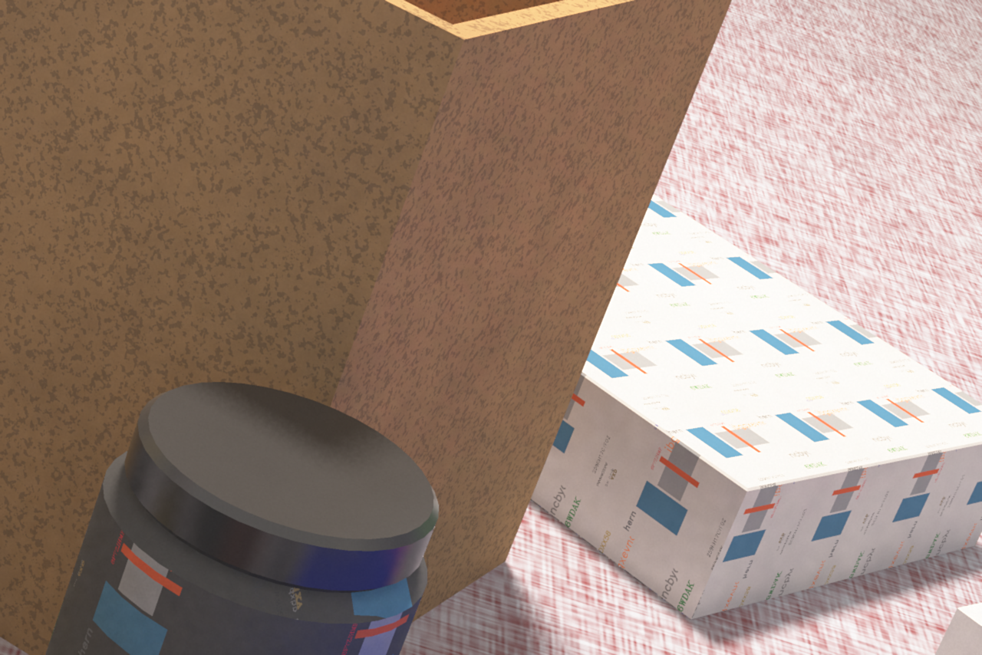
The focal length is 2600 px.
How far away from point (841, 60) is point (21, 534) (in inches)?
43.14

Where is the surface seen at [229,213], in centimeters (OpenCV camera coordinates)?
(-6.9, -3.0, 68.2)

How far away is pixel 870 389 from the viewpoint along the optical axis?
3.340 ft

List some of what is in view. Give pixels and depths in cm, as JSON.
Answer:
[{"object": "jar", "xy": [250, 534], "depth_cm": 59.5}]

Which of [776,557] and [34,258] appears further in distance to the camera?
[776,557]

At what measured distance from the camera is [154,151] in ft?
2.257

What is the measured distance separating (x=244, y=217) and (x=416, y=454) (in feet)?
0.367

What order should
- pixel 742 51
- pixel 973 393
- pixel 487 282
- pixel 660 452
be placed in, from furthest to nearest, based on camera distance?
1. pixel 742 51
2. pixel 973 393
3. pixel 660 452
4. pixel 487 282

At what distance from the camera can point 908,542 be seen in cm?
100.6

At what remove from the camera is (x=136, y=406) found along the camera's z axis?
0.707 m

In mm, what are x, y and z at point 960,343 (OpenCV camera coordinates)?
(232, 8, 1285)

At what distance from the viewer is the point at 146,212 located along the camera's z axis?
693 millimetres

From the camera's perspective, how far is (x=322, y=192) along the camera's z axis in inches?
26.32

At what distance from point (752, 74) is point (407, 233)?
97.8 centimetres

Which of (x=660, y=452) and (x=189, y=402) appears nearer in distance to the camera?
(x=189, y=402)

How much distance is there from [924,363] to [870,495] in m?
0.293

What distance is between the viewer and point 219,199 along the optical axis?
0.682 metres

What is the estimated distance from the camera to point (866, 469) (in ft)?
3.101
